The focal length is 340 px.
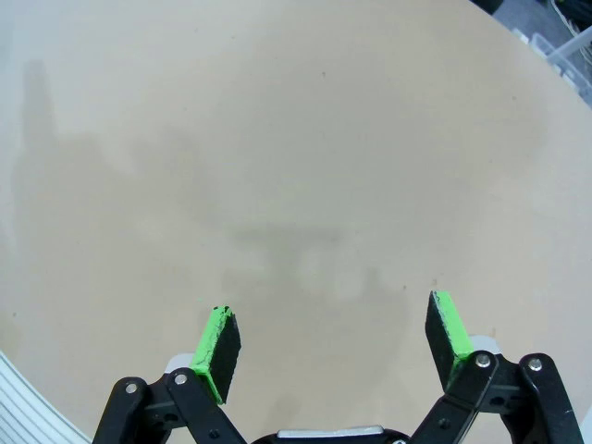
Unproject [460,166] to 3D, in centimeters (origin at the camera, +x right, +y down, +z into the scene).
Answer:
(14.4, -5.5, 25.9)

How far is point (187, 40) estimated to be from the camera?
288 millimetres

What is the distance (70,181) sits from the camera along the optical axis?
0.27 m

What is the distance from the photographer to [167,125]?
0.889 ft

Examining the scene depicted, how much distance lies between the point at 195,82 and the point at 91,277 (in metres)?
0.19

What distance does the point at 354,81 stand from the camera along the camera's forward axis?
0.27 meters

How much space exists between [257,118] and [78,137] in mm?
178

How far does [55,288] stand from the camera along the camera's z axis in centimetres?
24.9

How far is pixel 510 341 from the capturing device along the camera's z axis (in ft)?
0.77

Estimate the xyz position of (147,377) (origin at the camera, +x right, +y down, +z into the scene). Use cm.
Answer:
(-11.4, 11.6, 23.5)

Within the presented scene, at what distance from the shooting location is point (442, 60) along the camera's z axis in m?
0.28

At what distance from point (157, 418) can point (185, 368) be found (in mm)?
19

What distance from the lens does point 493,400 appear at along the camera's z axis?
81 millimetres

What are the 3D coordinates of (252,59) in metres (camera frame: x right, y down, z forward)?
(-0.035, -0.158, 0.280)

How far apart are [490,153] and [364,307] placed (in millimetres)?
178

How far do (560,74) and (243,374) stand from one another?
1.520 feet

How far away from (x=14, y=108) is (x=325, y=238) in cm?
38.9

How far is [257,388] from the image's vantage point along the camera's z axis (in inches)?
9.23
